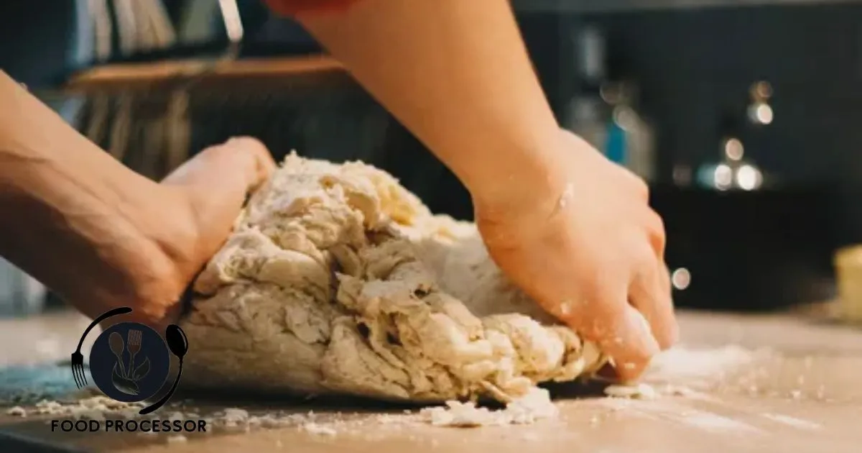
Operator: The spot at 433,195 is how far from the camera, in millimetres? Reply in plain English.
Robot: The spot at 433,195 sits 2350 millimetres from the camera.
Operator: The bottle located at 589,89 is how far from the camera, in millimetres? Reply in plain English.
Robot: The bottle located at 589,89 sits 2735 millimetres from the camera.
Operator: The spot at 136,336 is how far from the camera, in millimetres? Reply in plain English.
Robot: The spot at 136,336 sits 1443 millimetres from the camera.
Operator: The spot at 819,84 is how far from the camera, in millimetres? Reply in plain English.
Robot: The spot at 819,84 sits 2615 millimetres from the camera.
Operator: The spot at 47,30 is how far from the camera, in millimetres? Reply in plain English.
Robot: The spot at 47,30 sits 1953 millimetres from the camera.
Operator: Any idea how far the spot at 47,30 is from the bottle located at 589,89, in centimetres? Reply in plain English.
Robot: The 3D distance between the spot at 47,30 and the bottle located at 589,89 comes to 109.7 centimetres.
